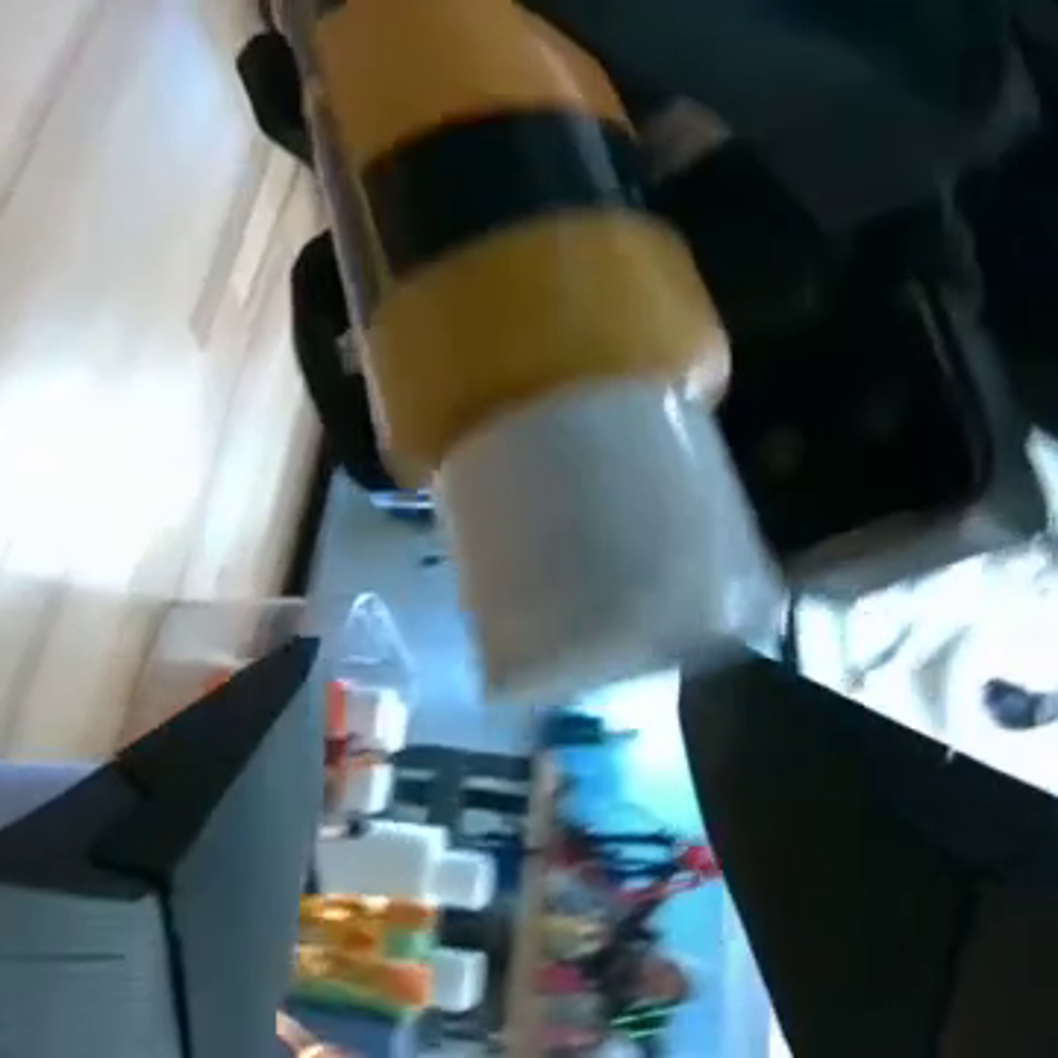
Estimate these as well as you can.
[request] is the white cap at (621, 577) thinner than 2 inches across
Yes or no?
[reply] Yes.
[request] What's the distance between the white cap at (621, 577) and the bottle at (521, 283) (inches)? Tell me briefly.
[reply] roughly 1.0 inches
